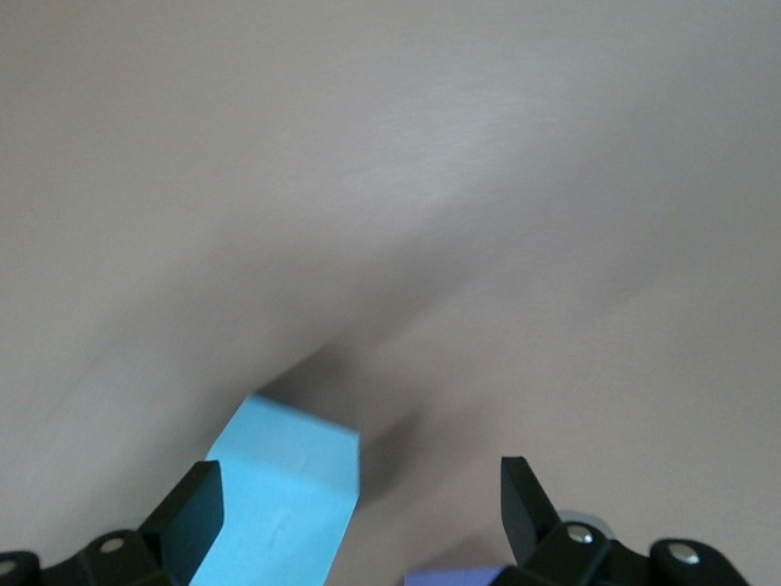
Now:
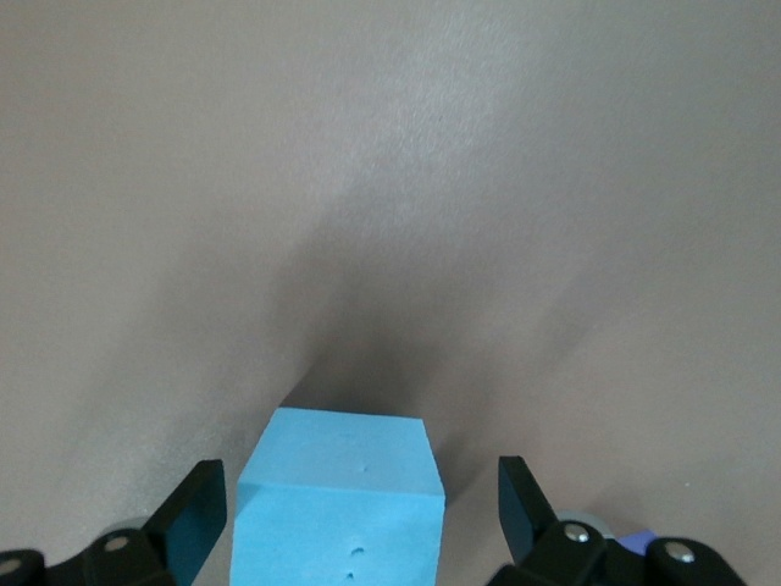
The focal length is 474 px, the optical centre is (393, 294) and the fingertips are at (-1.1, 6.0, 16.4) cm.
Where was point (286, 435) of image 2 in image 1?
[249, 423]
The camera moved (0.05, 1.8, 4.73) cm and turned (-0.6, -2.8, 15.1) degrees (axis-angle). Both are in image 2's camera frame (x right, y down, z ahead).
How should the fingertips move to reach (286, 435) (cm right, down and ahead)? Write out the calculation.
Same point in image 1: (249, 423)
Lens distortion: small
Corrected for the turn = (249, 423) rotated by (0.6, 2.8, -15.1) degrees = (311, 446)
Parallax in x = 311 - 286 = 25 px
Pixels from centre = 311 - 393 = -82 px
Depth = (focal length * move right - pixels from centre * move ahead) / parallax = (474 * 0.05 - (-82) * 4.73) / 25 = (23.7 - (-387.86)) / 25 = 411.56 / 25 = 16.5 cm
Right of the camera = (x - centre x) * depth / focal length = (286 - 393) * 16.5 / 474 = -3.7 cm
Down from the camera = (y - centre y) * depth / focal length = (435 - 294) * 16.5 / 474 = 4.9 cm
Offset = (right, down, depth) - fingertips = (-3.7, 4.9, 16.5) - (-1.1, 6.0, 16.4) = (-2.6, -1.1, 0.1) cm
Between the fingers? maybe
